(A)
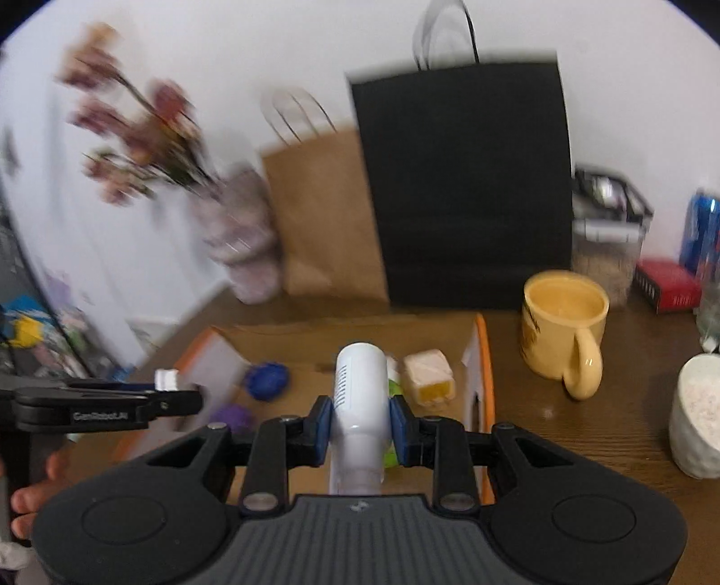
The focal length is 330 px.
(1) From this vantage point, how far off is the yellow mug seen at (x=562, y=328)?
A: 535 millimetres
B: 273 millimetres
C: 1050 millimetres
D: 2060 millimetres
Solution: B
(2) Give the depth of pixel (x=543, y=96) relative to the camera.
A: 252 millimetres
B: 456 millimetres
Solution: A
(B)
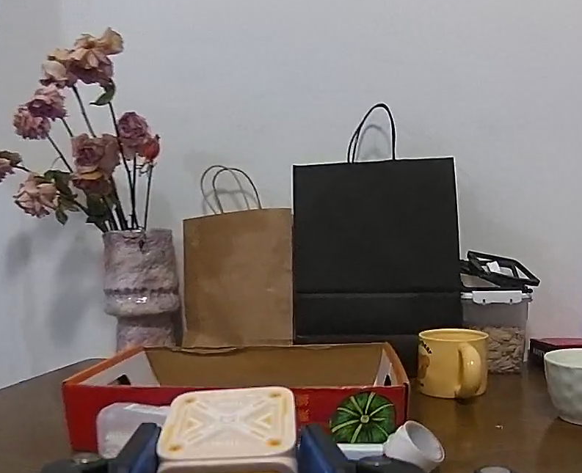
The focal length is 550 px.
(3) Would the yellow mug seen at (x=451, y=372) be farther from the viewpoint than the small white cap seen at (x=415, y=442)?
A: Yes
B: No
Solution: A
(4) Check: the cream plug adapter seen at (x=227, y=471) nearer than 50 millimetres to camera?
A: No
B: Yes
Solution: A
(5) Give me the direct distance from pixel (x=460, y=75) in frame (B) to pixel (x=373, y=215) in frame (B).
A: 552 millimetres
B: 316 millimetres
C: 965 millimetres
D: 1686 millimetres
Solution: B
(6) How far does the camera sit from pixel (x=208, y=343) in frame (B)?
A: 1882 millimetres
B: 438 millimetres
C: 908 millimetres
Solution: C
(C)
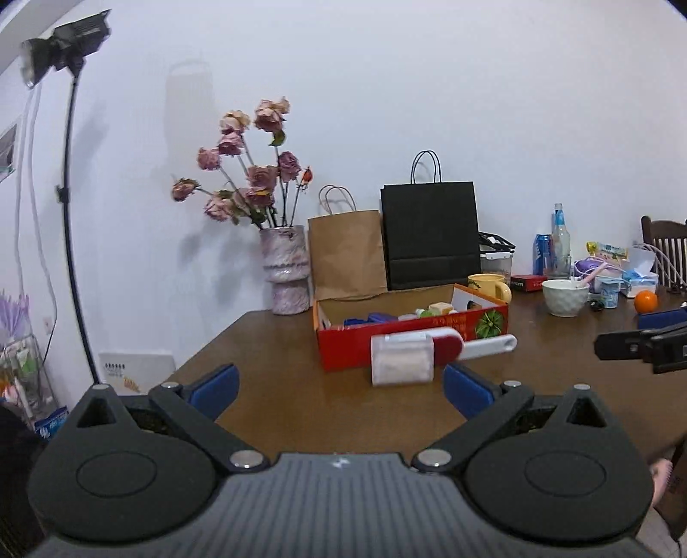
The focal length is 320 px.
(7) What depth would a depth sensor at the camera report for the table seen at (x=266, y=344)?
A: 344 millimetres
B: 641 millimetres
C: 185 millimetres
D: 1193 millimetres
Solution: B
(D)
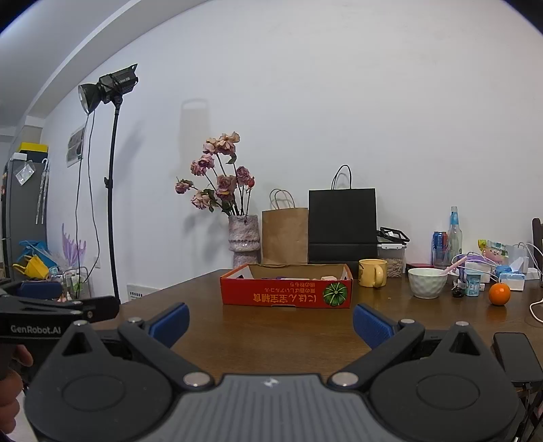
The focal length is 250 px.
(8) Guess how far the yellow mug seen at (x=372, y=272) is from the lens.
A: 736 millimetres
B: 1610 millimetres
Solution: A
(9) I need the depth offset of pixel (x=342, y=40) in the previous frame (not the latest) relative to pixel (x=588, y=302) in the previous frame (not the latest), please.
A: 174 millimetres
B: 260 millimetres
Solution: A
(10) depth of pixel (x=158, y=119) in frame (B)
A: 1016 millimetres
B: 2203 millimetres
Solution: A
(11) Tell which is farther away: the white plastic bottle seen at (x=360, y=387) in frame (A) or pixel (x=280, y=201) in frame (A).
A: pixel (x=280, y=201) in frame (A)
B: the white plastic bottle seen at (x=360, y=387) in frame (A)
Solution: A
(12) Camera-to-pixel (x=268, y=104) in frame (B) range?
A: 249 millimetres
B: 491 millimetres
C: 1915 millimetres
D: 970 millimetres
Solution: D
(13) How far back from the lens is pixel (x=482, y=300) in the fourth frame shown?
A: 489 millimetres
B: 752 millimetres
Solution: A
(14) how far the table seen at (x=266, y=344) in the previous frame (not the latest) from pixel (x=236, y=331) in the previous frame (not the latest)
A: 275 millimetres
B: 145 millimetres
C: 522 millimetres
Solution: B
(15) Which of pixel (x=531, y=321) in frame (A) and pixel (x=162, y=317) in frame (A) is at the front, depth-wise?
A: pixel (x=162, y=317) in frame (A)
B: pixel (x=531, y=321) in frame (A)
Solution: B
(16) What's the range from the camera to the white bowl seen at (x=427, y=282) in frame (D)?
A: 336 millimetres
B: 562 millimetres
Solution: B
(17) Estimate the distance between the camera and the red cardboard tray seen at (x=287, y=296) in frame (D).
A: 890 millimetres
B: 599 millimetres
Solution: B
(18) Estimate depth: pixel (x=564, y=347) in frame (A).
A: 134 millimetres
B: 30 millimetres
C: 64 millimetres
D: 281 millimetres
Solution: D
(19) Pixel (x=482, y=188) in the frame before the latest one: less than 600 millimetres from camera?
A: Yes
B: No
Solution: B
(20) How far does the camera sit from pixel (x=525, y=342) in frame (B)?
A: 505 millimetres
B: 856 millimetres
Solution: B
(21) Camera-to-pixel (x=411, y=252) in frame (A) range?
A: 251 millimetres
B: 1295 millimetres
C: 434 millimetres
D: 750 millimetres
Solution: C
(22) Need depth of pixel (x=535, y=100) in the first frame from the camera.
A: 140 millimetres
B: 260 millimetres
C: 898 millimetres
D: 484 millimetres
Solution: B
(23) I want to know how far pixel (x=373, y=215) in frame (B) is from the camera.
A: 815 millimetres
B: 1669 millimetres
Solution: A
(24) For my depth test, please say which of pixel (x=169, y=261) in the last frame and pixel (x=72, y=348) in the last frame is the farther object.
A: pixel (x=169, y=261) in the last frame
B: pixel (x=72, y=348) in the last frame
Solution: A
